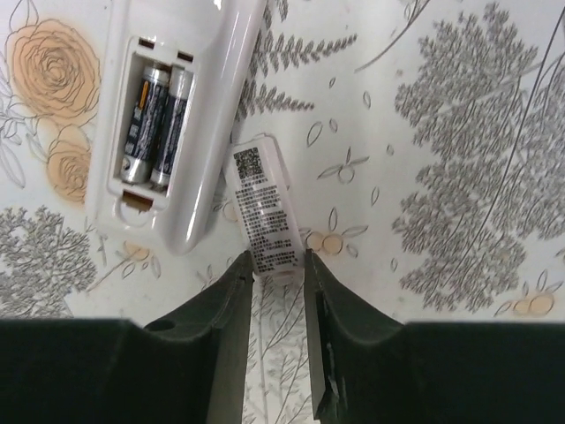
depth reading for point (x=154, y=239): 14 centimeters
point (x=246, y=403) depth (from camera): 9 centimeters
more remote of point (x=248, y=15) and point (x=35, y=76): point (x=35, y=76)
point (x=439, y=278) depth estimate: 15 centimeters
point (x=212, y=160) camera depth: 13 centimeters
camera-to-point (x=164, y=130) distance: 12 centimeters
